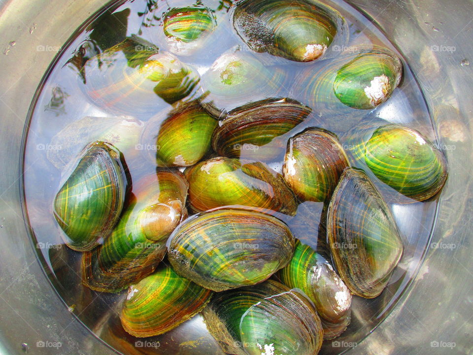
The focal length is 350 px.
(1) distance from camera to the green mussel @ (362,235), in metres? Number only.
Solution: 0.245
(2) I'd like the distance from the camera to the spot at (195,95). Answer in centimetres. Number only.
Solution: 26.7
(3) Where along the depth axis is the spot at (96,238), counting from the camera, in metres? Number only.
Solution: 0.250
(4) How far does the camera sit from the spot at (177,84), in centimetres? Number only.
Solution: 25.8
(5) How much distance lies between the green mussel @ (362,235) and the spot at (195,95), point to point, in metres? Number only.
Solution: 0.158
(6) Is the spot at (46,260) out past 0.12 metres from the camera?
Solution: Yes
